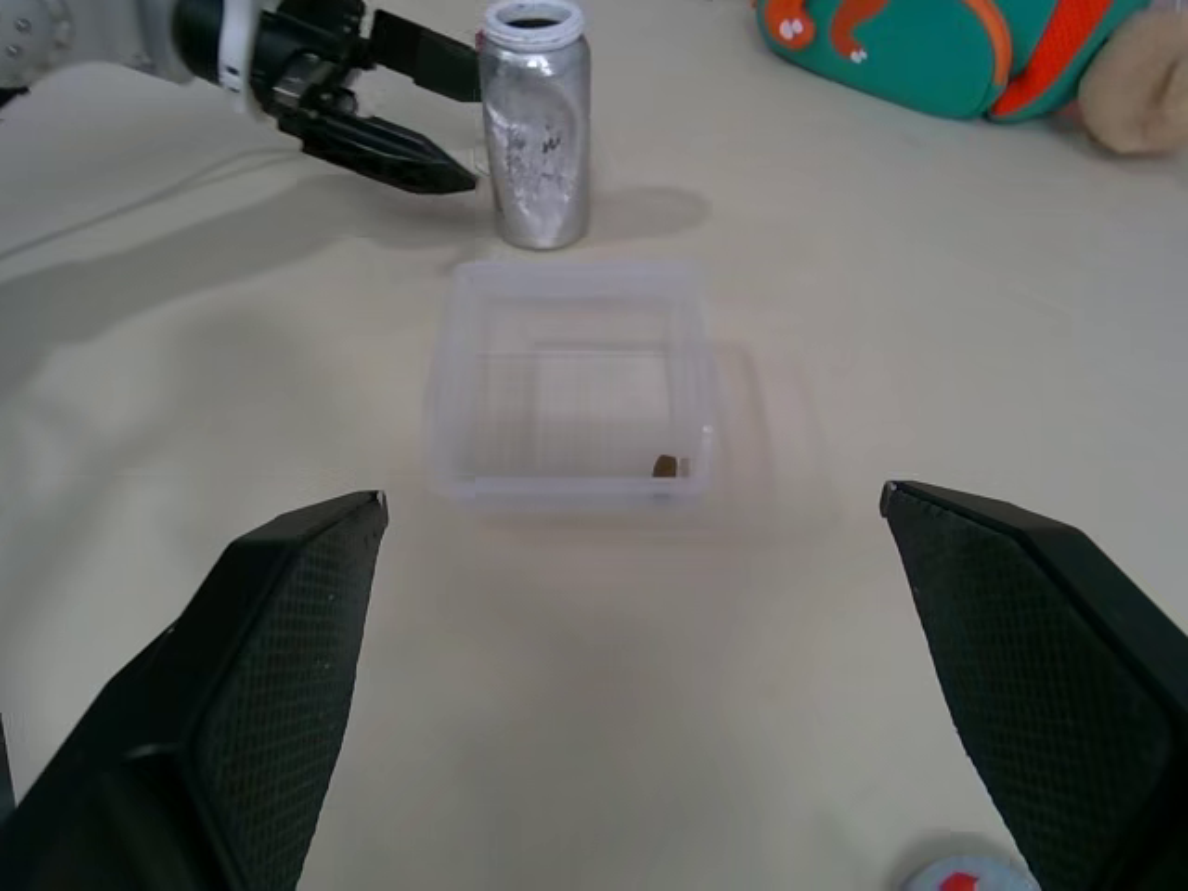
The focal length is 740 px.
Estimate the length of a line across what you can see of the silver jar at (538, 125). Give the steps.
Real size ≈ 5.0 cm
Endpoints: (485, 125), (589, 125)
Size in pixels = 589 - 485 = 104 px
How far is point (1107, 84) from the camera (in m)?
0.45
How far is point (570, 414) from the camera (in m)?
0.32
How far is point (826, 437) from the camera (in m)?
0.31
